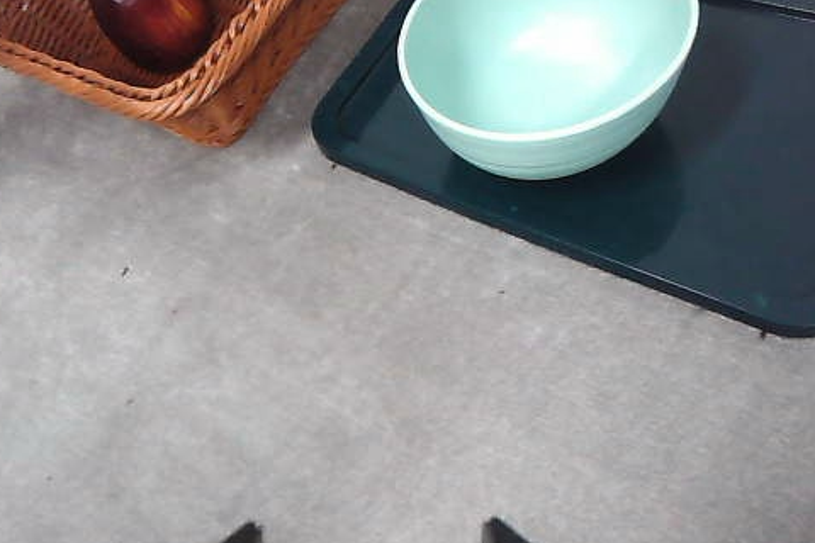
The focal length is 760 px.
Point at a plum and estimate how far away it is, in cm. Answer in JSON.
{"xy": [151, 5], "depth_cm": 40.7}
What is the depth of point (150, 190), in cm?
42.4
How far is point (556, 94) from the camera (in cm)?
36.6
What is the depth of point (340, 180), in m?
0.390
